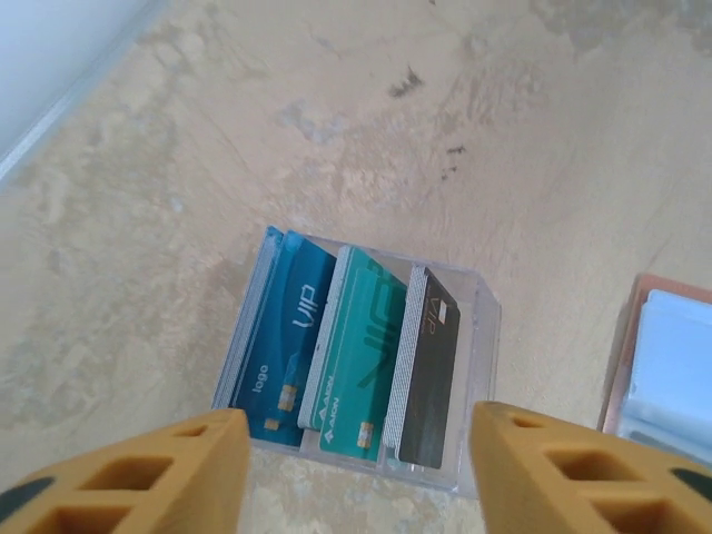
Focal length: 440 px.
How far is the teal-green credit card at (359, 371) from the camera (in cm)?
20.4
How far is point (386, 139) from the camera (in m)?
0.32
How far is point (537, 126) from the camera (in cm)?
30.6
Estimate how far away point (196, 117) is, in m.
0.36
